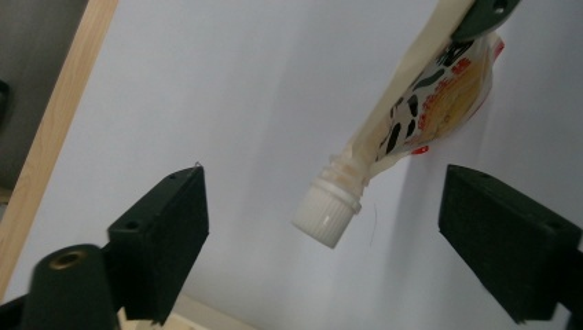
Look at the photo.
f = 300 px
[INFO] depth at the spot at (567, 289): 2.5 inches
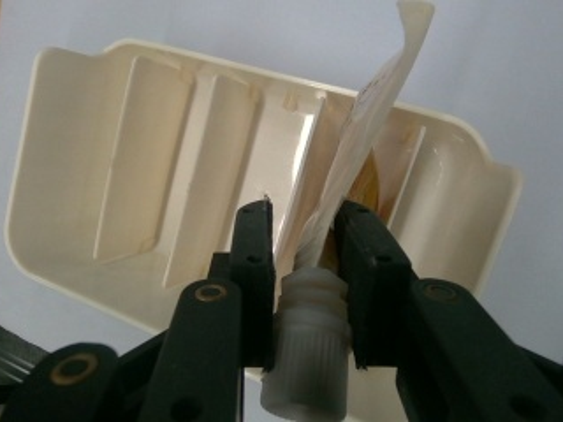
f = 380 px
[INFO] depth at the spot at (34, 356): 43.8 inches
